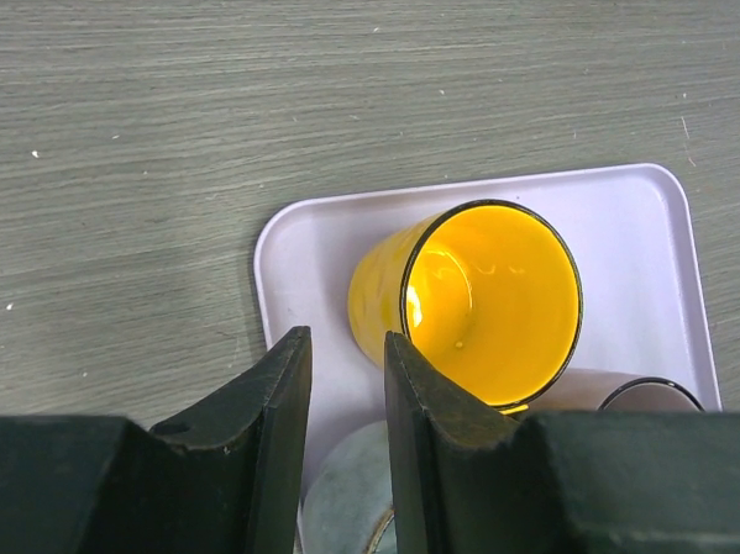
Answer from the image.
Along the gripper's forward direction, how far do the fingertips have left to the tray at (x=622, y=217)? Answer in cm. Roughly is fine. around 17 cm
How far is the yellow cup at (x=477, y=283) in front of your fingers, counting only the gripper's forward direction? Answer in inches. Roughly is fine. around 4 in
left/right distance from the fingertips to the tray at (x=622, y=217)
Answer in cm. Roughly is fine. right by 19 cm
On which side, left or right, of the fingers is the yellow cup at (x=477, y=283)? right
